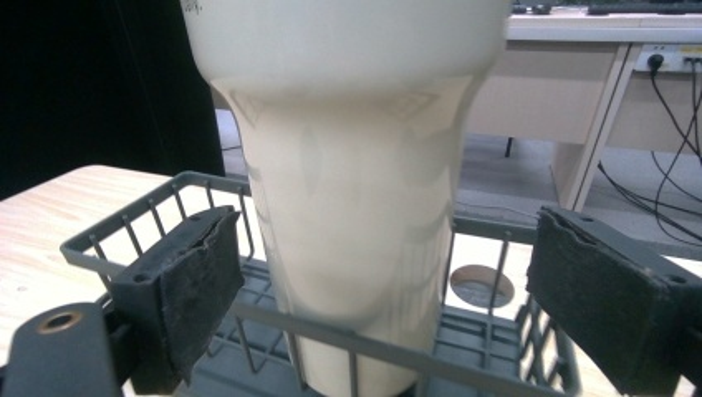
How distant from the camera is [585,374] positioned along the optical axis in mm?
224

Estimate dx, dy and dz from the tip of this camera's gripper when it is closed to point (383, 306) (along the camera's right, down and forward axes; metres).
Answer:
(0.003, 0.032, 0.014)

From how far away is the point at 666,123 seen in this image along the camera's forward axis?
117.8cm

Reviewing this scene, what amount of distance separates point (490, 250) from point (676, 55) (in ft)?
4.016

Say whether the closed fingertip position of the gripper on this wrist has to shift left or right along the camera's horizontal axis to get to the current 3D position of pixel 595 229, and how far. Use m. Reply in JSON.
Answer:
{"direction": "right", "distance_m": 0.046}

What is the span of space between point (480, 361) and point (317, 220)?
14.6cm

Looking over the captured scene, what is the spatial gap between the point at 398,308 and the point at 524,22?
1321mm

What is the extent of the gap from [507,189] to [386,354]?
5.813ft

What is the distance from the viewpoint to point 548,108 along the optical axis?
4.214ft

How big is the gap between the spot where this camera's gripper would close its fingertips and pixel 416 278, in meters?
0.029

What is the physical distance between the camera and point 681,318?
0.062 m

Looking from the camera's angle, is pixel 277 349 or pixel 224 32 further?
pixel 277 349

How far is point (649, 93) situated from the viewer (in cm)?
115.4

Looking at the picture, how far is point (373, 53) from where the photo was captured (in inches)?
3.04

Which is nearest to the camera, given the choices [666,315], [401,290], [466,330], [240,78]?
[666,315]

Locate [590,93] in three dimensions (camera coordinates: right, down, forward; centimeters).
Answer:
(81.7, -35.7, 121.7)

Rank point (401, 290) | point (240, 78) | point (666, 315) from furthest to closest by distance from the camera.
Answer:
point (401, 290) > point (240, 78) > point (666, 315)

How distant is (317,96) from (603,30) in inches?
53.64

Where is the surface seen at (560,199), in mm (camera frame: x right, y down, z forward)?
(929, 5, 1583)

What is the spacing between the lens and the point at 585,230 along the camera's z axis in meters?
0.079

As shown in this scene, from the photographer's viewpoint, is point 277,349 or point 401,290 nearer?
point 401,290

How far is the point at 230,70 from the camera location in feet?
0.281

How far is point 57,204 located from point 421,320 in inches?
18.91

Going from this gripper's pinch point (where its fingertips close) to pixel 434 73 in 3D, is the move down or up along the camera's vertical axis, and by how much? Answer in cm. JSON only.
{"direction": "up", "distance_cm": 3.6}

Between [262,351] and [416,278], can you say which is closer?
[416,278]

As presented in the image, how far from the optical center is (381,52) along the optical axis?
0.077m

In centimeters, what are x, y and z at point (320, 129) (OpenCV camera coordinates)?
(-0.8, -1.7, 9.2)
